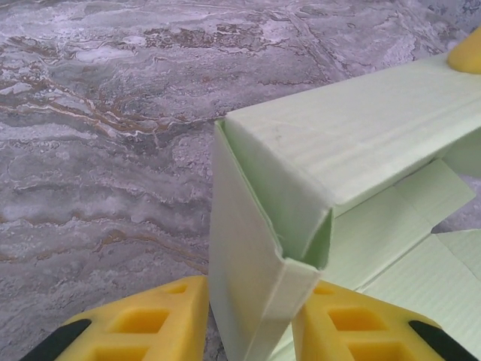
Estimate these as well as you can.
To get the tool pointing straight at the paper box at (336, 180), which way do I go and by how much? No need to be exact. Don't use digits. right by two centimetres and up by five centimetres
